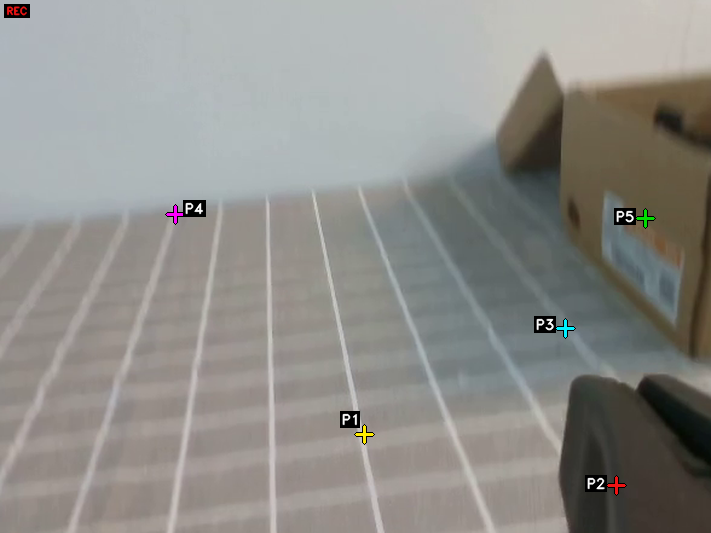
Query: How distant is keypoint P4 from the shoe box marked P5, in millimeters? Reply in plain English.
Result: The distance is about 463 millimeters.
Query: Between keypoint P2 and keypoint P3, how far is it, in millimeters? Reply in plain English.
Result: Best guess: 414 millimeters.
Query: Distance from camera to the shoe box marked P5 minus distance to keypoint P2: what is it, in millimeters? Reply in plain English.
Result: I'd say 383 millimeters.
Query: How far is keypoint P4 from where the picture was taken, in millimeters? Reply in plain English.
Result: 747 millimeters or so.
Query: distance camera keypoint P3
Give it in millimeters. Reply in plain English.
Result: Roughly 475 millimeters from the viewpoint.
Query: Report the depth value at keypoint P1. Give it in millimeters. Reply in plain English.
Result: Close to 396 millimeters.
